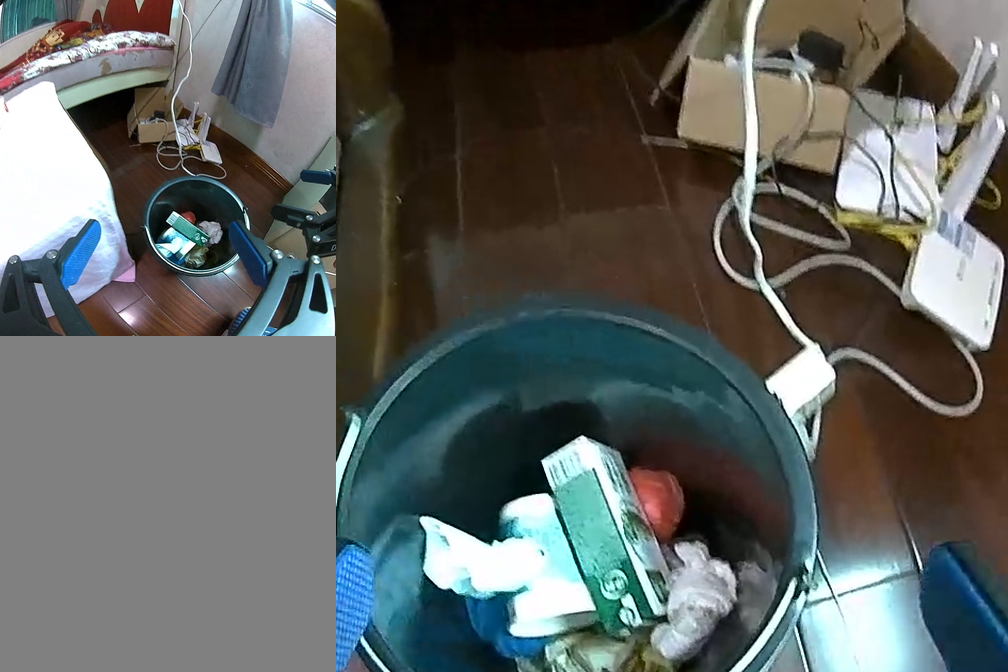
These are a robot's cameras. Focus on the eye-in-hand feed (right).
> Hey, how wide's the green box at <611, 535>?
Around 0.055 m.
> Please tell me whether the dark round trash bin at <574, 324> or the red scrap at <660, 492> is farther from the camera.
The red scrap.
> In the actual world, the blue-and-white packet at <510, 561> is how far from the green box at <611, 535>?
Around 0.067 m.
